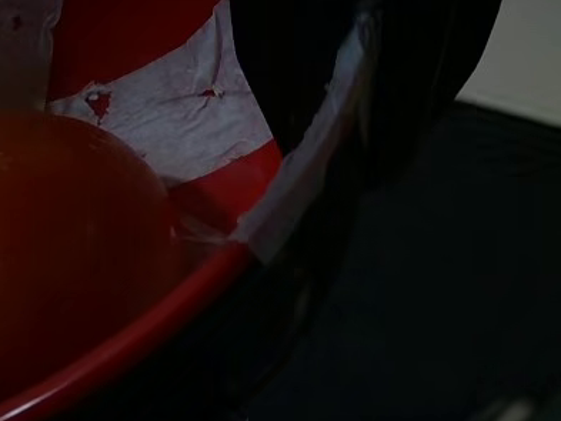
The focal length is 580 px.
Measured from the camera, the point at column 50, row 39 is 141 mm away.
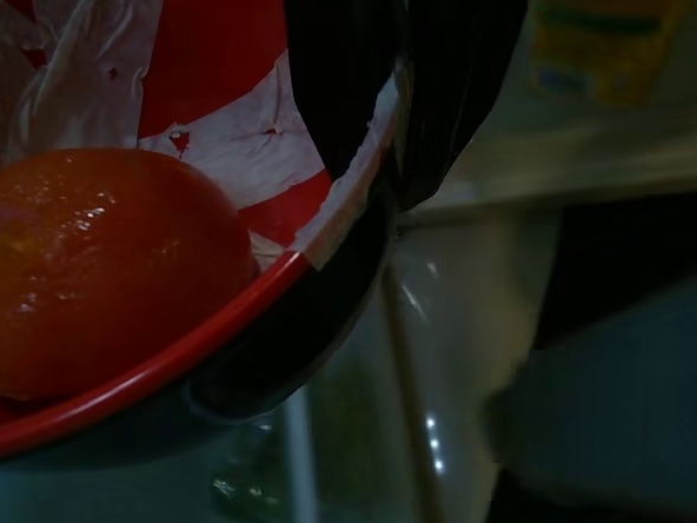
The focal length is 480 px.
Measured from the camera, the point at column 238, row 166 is 130 mm away.
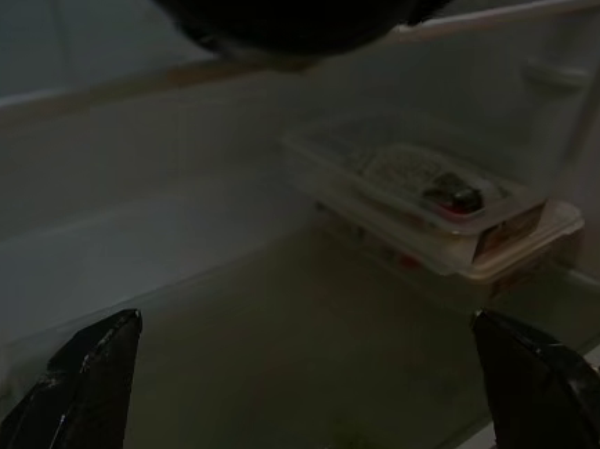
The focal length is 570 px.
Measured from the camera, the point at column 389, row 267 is 537 mm away.
